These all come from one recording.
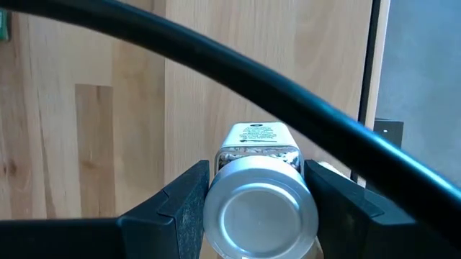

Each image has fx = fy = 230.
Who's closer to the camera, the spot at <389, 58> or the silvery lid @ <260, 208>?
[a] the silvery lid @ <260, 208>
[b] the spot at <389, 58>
a

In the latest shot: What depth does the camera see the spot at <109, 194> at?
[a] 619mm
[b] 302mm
b

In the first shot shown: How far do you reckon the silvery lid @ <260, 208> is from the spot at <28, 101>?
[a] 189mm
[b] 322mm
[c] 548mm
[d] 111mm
b

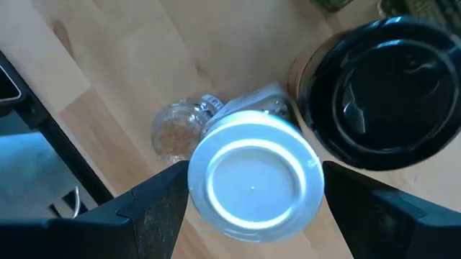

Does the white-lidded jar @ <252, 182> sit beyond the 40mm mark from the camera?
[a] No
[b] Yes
b

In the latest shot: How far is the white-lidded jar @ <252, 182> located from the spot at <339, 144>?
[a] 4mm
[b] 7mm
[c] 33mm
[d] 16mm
c

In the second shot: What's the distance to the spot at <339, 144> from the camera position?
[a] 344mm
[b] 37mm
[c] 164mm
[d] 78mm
d

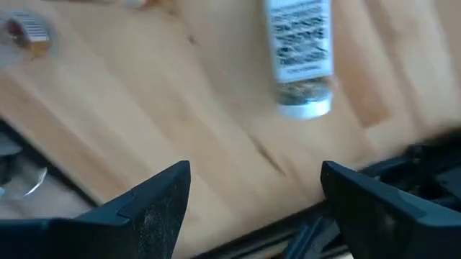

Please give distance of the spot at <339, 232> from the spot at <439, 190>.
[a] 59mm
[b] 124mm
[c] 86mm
b

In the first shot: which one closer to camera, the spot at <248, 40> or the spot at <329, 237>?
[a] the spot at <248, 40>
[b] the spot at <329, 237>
b

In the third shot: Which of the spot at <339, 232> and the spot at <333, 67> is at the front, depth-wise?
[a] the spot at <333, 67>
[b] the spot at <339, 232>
a

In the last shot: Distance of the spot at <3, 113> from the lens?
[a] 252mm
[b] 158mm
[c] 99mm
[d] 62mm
a

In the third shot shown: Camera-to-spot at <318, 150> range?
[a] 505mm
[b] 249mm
b

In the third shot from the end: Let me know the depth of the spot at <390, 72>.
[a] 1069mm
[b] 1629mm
a

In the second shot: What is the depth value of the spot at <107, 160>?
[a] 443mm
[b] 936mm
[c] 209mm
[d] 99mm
c

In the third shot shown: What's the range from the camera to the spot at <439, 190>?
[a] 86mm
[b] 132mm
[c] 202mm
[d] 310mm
c

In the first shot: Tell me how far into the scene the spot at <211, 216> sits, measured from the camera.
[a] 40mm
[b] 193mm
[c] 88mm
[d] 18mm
c

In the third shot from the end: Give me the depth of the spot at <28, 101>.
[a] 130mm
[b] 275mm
b

